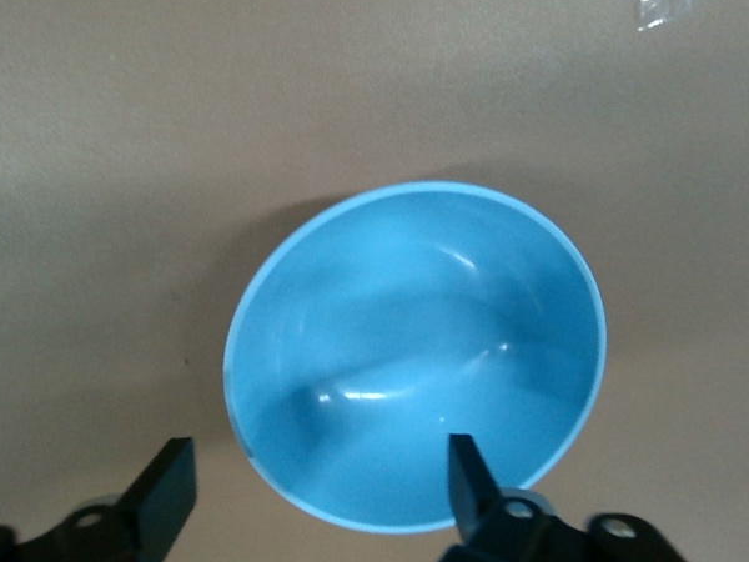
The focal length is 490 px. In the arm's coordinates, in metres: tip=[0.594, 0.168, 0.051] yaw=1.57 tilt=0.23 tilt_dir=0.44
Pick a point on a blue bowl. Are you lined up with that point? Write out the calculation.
Blue bowl: at (428, 311)
Going straight down, the gripper lands at: (317, 376)
Offset right in the picture ≈ 0.050 m
Offset up in the picture ≈ 0.024 m
Picture right, in the arm's axes = (cos(yaw), sin(yaw)) = (cos(1.57), sin(1.57)) = (0.001, 1.000)
Picture up, in the arm's axes = (-sin(yaw), cos(yaw)) = (-1.000, 0.001)
Move = offset right * picture right + offset up * picture up = 0.050 * (0.001, 1.000) + 0.024 * (-1.000, 0.001) = (-0.024, 0.050) m
Goal = tip + move = (0.594, 0.168) + (-0.024, 0.050) = (0.570, 0.218) m
Distance to move = sqrt((-0.024)^2 + 0.050^2) = 0.055 m
Lined up (within 0.02 m)? 0.055 >= 0.02, so no
